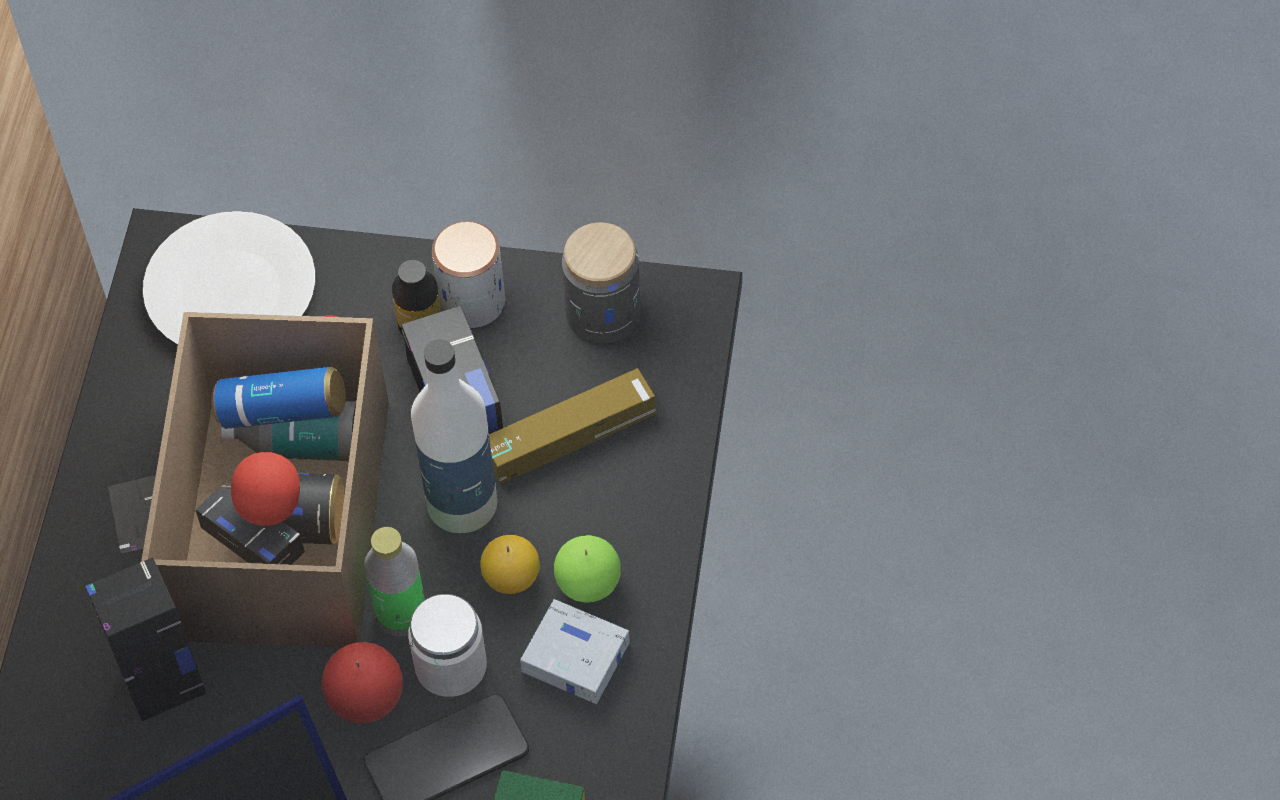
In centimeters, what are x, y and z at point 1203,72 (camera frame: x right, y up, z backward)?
(83.9, 48.8, -412.5)

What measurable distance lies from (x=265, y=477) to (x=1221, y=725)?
141.7 centimetres

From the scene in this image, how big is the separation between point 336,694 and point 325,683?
0.02 metres

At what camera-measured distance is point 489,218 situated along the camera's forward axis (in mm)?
4014

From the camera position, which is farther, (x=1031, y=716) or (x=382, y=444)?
(x=1031, y=716)

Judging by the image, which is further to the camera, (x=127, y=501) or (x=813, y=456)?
(x=813, y=456)

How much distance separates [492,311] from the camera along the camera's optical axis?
3.08 m

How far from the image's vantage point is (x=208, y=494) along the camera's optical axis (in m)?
2.98

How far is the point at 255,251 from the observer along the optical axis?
3147 millimetres

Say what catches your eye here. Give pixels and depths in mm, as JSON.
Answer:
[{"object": "box", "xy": [146, 638], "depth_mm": 2720}]

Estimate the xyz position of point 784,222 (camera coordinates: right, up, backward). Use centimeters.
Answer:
(20.9, 25.6, -399.9)

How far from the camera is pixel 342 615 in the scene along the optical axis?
2825 mm

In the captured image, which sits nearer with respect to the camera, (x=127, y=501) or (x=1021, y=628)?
(x=127, y=501)

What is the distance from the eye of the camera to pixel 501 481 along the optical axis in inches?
117.43

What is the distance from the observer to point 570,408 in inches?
117.69

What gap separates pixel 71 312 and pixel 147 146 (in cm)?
88.7

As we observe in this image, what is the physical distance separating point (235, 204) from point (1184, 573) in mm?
1454

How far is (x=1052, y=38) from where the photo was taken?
163.96 inches
